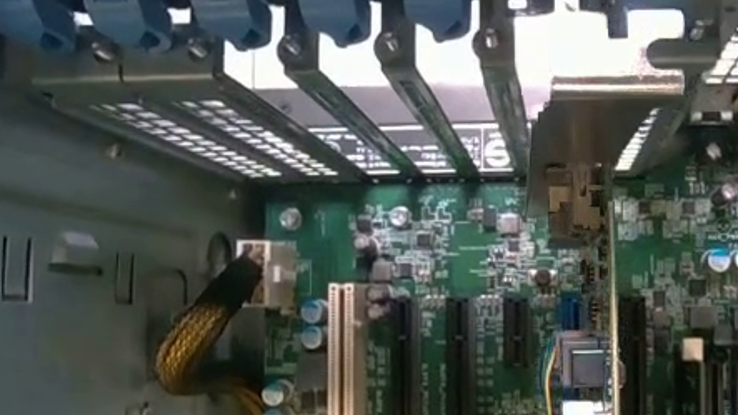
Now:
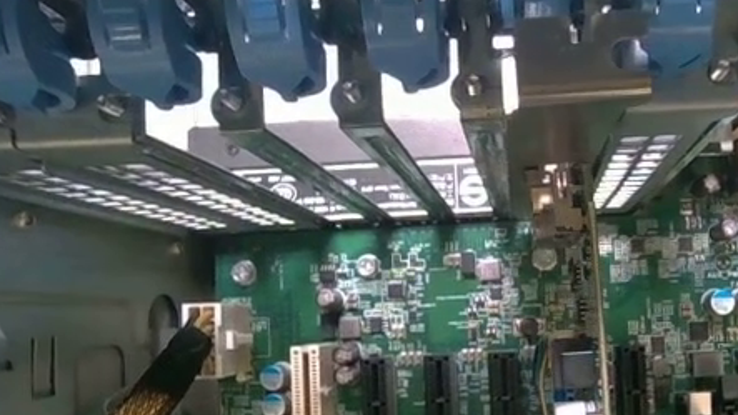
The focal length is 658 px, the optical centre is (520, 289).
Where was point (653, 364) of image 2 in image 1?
[654, 315]
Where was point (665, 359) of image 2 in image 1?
[665, 311]
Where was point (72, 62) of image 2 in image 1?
[170, 11]
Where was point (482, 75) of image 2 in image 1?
[498, 30]
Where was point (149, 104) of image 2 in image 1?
[228, 45]
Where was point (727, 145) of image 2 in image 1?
[726, 115]
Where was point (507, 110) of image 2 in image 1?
[518, 64]
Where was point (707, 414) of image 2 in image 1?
[699, 358]
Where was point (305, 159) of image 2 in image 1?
[353, 105]
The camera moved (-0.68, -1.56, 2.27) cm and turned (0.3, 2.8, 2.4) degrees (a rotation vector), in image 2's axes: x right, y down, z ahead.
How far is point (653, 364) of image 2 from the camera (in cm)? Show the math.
Same point in image 1: (654, 315)
Lens distortion: small
With the camera's turn undone = (654, 315) rotated by (-0.3, -2.8, -2.4) degrees = (622, 313)
Disparity in y = 313 - 364 = -51 px
Pixels from centre = 313 - 289 = 24 px
Depth = (focal length * move down - pixels from centre * move ahead) / disparity = (658 * (-1.56) - 24 * 2.27) / (-51) = (-1026.48 - 54.48) / (-51) = -1080.96 / (-51) = 21.2 cm
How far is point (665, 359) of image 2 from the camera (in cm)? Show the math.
Same point in image 1: (665, 311)
Lens distortion: small
With the camera's turn undone = (665, 311) rotated by (-0.3, -2.8, -2.4) degrees = (633, 309)
Disparity in y = 309 - 359 = -50 px
Pixels from centre = 309 - 289 = 20 px
Depth = (focal length * move down - pixels from centre * move ahead) / disparity = (658 * (-1.56) - 20 * 2.27) / (-50) = (-1026.48 - 45.4) / (-50) = -1071.88 / (-50) = 21.4 cm
